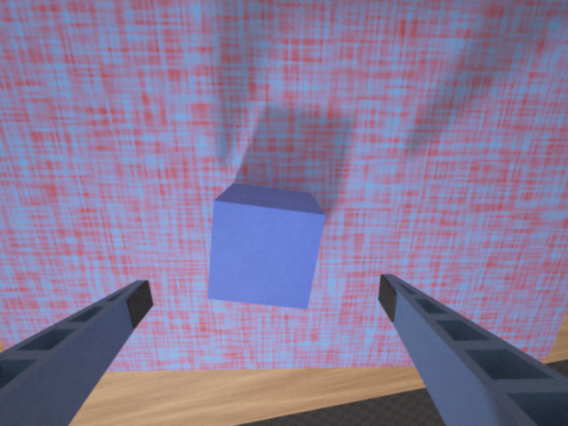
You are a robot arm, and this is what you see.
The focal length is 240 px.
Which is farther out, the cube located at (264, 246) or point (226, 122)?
point (226, 122)
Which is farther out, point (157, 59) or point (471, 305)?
point (471, 305)
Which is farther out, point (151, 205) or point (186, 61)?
point (151, 205)
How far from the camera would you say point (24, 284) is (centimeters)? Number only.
17.3
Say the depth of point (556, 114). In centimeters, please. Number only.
15.1
